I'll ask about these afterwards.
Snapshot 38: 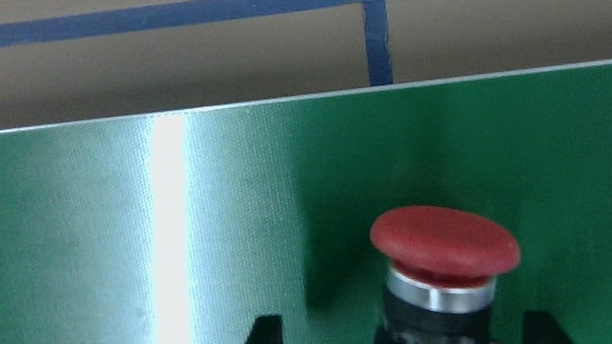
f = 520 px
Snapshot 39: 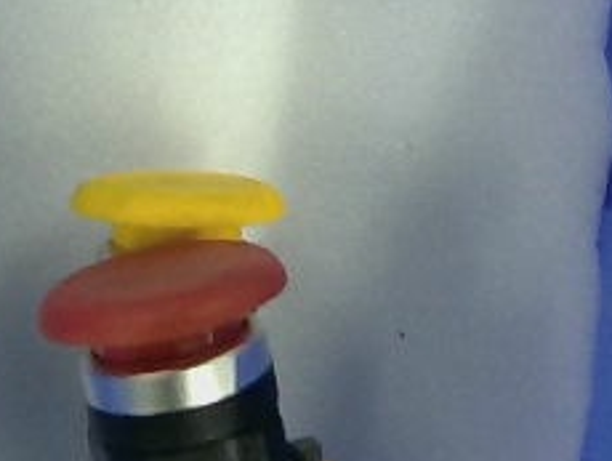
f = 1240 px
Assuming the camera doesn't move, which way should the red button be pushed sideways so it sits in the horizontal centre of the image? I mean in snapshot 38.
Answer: left
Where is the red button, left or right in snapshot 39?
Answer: left
